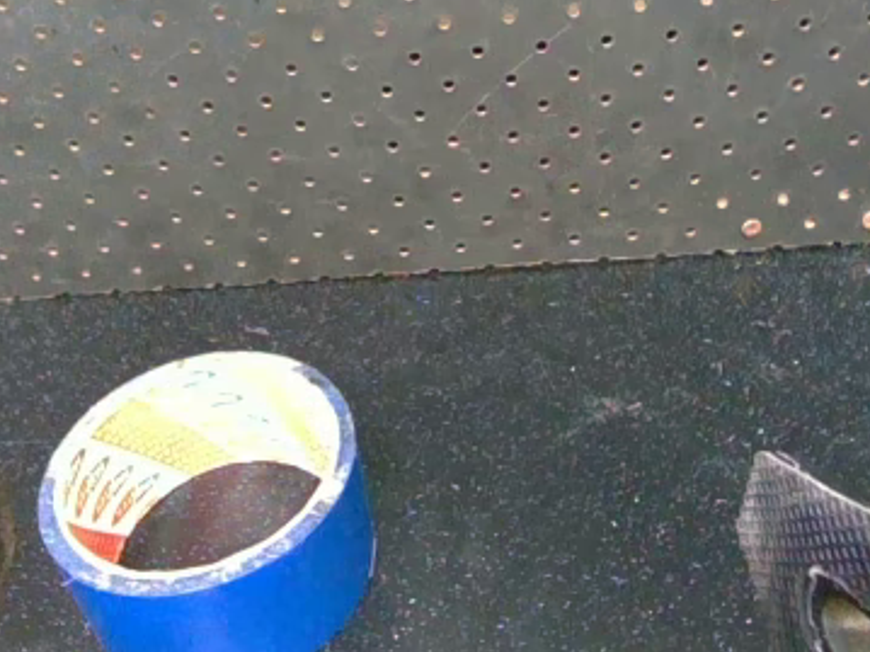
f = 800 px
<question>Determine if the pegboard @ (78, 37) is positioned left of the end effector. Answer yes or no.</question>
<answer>yes</answer>
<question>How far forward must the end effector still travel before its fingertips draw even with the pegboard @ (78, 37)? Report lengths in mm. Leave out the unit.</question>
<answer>251</answer>
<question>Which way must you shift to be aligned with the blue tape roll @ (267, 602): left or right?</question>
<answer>left</answer>
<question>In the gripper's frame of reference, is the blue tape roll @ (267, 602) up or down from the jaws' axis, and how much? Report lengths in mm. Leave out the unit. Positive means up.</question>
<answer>-110</answer>
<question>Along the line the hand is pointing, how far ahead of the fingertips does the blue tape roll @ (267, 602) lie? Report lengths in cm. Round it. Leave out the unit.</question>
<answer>6</answer>
